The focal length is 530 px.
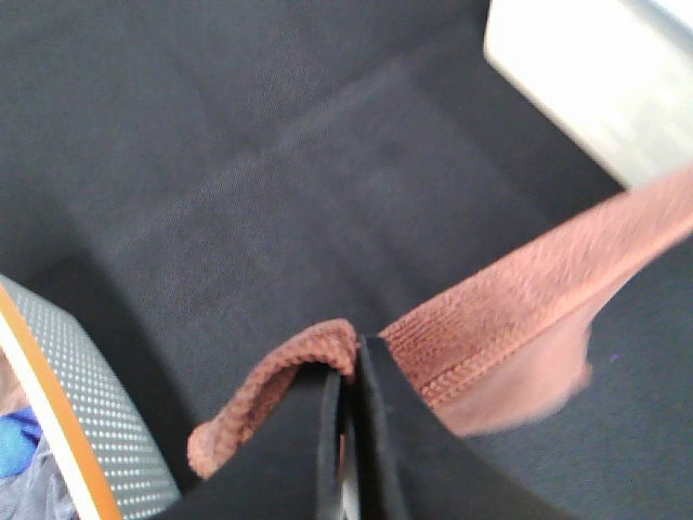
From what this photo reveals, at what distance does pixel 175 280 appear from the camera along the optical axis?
55.2 centimetres

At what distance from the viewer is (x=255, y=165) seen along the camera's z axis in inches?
23.61

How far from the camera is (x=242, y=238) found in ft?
1.856

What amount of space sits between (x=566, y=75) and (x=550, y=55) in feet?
0.090

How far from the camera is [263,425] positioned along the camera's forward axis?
0.270 feet

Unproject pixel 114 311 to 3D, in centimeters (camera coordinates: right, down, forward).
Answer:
(-23.2, 7.6, 54.3)

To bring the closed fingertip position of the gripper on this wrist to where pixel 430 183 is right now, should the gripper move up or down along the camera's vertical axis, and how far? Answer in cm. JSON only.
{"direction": "up", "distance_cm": 8.8}

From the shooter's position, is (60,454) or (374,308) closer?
(60,454)

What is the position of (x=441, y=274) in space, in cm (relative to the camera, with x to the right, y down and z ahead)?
(9.7, 3.9, 53.6)

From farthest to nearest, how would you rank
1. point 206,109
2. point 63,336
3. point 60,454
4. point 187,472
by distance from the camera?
1. point 206,109
2. point 187,472
3. point 63,336
4. point 60,454

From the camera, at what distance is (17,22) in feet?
2.302

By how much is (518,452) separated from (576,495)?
0.056 metres

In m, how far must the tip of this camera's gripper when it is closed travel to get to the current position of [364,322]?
0.406

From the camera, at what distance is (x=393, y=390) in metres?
0.092

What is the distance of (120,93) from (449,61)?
396 millimetres

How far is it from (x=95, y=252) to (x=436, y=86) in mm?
421

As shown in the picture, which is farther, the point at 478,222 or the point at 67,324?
the point at 478,222

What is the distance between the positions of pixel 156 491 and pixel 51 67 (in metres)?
0.535

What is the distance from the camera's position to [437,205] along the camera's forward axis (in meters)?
0.566

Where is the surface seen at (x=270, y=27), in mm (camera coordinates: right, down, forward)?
(-94, -262, 676)

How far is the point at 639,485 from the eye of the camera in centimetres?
45.5

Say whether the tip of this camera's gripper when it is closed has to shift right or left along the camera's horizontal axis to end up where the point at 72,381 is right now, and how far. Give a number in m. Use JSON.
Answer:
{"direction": "left", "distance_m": 0.180}

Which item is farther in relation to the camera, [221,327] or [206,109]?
[206,109]

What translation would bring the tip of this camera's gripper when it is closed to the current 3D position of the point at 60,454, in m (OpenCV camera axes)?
(-0.162, 0.093, 0.187)

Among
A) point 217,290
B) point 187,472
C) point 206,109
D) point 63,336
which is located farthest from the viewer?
point 206,109

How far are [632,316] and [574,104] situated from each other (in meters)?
0.226

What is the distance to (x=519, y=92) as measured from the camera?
2.009 feet
